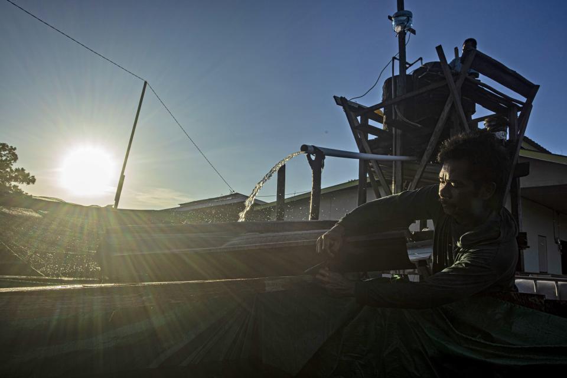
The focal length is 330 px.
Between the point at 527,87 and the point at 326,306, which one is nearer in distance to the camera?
the point at 326,306

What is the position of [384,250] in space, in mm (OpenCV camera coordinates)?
(736, 446, 2387)

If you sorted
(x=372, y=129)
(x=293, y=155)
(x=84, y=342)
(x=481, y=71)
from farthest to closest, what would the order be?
(x=372, y=129) > (x=481, y=71) > (x=293, y=155) > (x=84, y=342)

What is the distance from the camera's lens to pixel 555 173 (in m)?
8.76

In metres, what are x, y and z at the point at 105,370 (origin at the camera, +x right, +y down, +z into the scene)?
(-0.74, 0.75, 1.36)

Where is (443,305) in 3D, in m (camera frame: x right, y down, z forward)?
(0.83, 0.61, 1.70)

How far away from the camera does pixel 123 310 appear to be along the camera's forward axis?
4.83 feet

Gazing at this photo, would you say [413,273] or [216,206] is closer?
[413,273]

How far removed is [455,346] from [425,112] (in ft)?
18.5

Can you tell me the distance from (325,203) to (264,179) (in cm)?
841

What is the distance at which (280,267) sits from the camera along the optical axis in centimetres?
335

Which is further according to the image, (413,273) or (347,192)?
(347,192)

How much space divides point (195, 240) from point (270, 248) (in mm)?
845

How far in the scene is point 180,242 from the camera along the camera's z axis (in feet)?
10.9

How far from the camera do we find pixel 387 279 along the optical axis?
82.3 inches

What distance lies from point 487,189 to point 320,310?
1264mm

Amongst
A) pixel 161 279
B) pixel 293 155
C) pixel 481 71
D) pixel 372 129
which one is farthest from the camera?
pixel 372 129

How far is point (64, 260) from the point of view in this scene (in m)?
4.75

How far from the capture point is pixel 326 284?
179 cm

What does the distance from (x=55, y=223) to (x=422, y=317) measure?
5.03 metres

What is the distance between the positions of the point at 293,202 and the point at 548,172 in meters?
9.15

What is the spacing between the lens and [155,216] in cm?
594

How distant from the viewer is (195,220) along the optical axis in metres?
7.37
